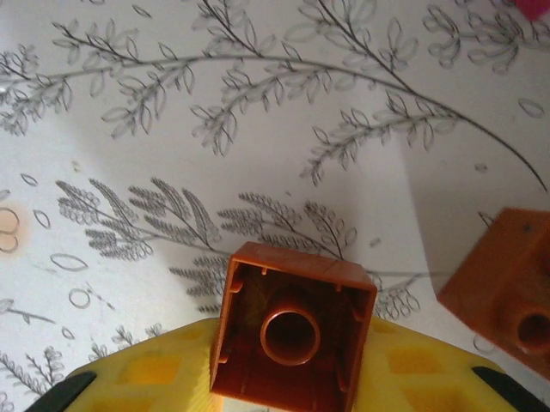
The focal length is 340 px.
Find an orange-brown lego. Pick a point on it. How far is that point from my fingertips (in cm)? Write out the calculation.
Where the fingertips would meet: at (281, 333), depth ≈ 9.3 cm
Orange-brown lego: at (296, 309), depth ≈ 7.2 cm
Ahead = object depth - fingertip depth = 7.2 - 9.3 = -2.1 cm
Right of the fingertips ≈ 0.3 cm
Down from the fingertips ≈ -1.3 cm
Total distance = √(ahead² + right² + down²) = √((-2.1)² + 0.3² + (-1.3)²) = 2.5 cm
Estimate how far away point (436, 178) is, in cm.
8.9
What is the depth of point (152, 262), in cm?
9.7
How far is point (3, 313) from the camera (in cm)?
10.1
